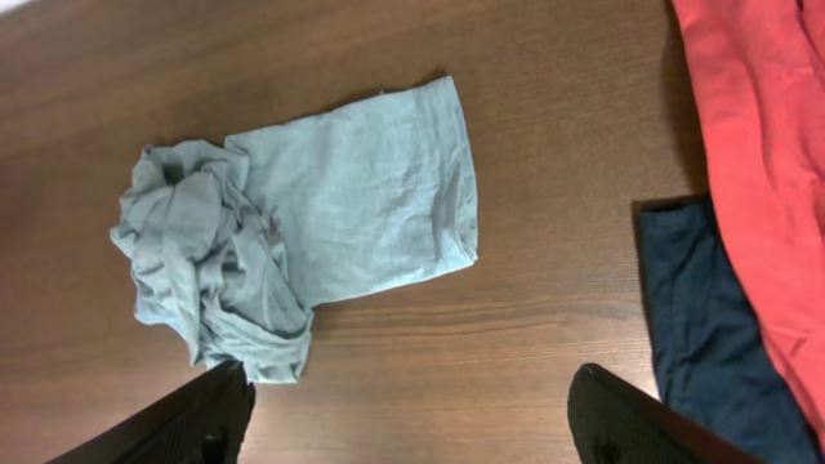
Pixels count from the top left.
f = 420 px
Would the navy cloth garment at (709, 337) be to the right of the fingers in this picture?

Yes.

Picture-wise, does getting the navy cloth garment at (709, 337) to the orange-red cloth garment at (761, 154) require moving it down or up?

Up.

In the frame, is the pale blue-green soft cloth T-shirt at (334, 221) to the right or to the left of the navy cloth garment at (709, 337)?

Left.

Quick one: in the image, is the pale blue-green soft cloth T-shirt at (334, 221) right of the orange-red cloth garment at (761, 154) or left of it?

Left.

To land on the pale blue-green soft cloth T-shirt at (334, 221), should the navy cloth garment at (709, 337) move up or down on screen?

Up.

Is 0.5 m forward too far, in the sense that the gripper's fingertips would go past the pale blue-green soft cloth T-shirt at (334, 221)?

Yes.

